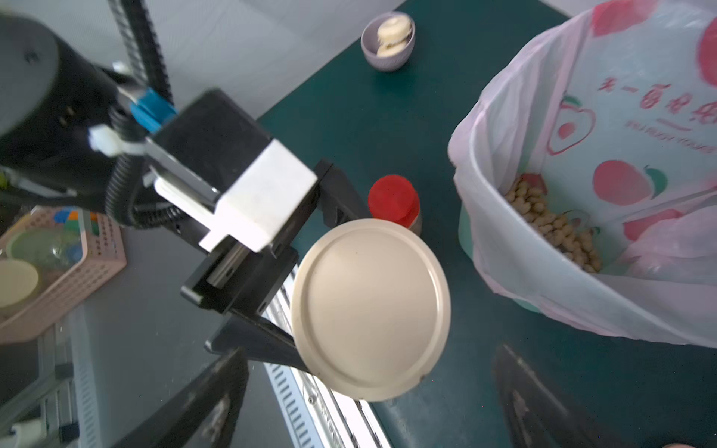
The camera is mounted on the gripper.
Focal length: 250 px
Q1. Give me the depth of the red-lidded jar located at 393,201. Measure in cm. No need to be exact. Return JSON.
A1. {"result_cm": 34}

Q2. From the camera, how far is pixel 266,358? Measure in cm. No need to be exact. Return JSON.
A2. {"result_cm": 13}

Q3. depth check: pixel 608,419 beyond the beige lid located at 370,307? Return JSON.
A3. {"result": true}

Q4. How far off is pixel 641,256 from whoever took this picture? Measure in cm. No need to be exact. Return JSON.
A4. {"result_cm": 26}

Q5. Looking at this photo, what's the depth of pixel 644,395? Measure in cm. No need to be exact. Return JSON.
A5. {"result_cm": 32}

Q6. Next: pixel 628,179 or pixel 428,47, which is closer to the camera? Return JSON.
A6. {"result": "pixel 628,179"}

